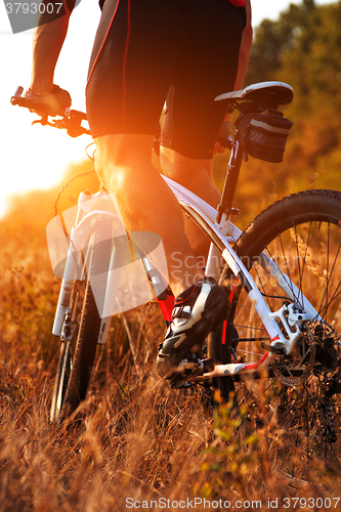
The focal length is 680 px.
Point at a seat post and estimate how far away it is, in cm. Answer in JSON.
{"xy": [230, 181], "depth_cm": 166.5}
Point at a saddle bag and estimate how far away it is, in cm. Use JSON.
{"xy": [263, 135], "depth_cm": 154.7}
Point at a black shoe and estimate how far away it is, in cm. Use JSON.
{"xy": [190, 324], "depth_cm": 148.9}
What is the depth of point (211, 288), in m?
1.482
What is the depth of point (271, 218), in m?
1.583
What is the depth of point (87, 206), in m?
1.988
